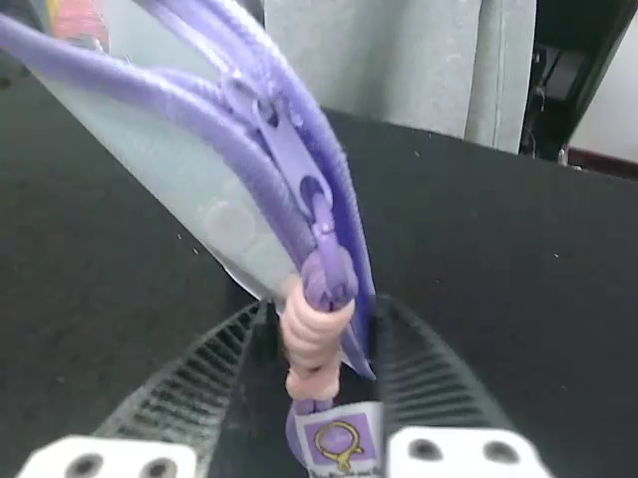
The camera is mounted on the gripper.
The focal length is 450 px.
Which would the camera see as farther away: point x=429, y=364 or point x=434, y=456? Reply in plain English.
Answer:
The farther one is point x=429, y=364.
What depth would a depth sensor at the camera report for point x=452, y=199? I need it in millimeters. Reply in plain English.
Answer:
329 millimeters, roughly.
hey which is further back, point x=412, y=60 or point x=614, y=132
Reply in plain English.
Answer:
Farther: point x=614, y=132
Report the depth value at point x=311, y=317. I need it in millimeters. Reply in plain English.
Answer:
108 millimeters from the camera.
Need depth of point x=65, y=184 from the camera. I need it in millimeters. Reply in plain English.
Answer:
It's roughly 347 millimeters from the lens.
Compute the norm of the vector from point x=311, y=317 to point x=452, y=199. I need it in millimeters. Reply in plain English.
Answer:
My estimate is 248 millimeters.
